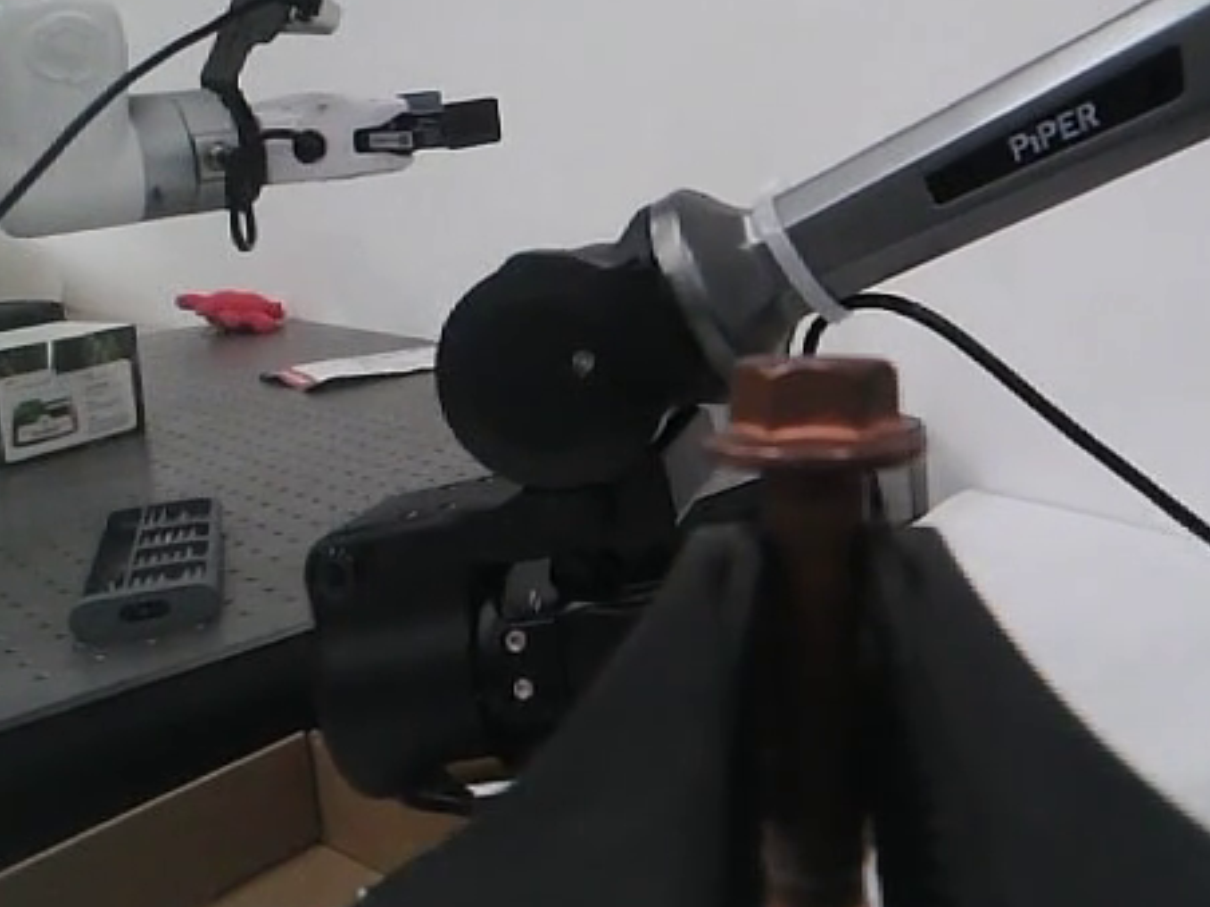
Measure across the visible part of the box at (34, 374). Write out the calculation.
True size ≈ 10.3 cm
Edges: (28, 327), (46, 454)
Size in pixels = √((46 − 28)² + (454 − 327)²) = 128 px
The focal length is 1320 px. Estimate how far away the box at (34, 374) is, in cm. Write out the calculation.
Distance = focal length × true size / size in pixels = 1320 × 10.3 / 128 = 106.2 cm
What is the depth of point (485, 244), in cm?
141.7
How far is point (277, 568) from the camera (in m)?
0.767
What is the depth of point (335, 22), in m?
0.783
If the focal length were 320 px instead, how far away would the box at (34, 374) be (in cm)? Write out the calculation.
Distance = focal length × true size / size in pixels = 320 × 10.3 / 128 = 25.8 cm
